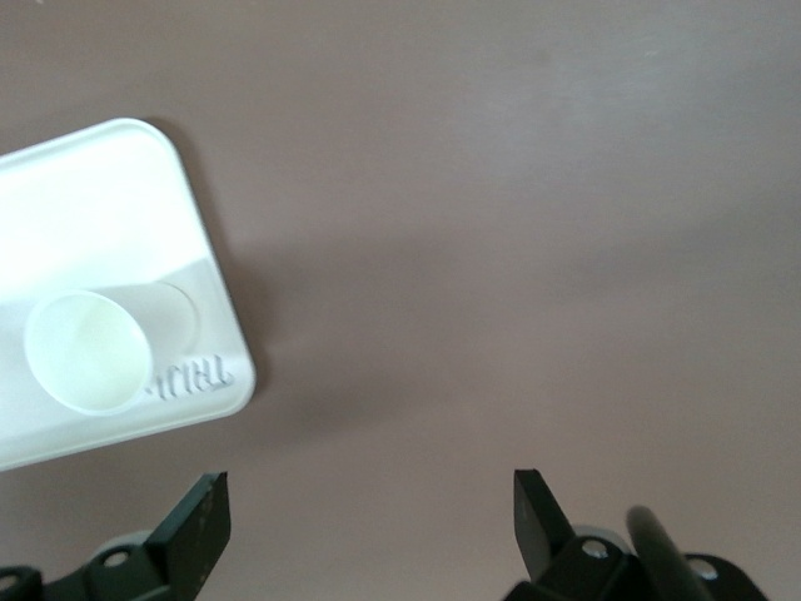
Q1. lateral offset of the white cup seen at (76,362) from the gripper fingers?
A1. 210 mm to the left

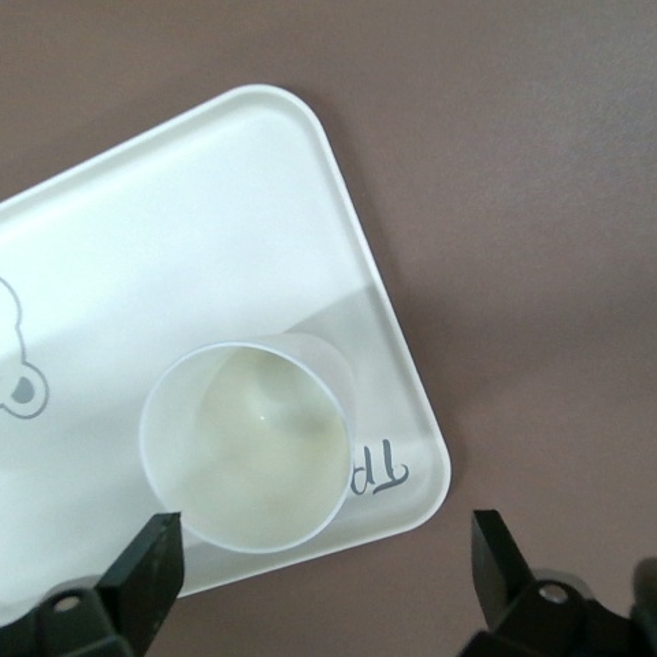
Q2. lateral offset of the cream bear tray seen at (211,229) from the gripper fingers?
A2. 62 mm to the left

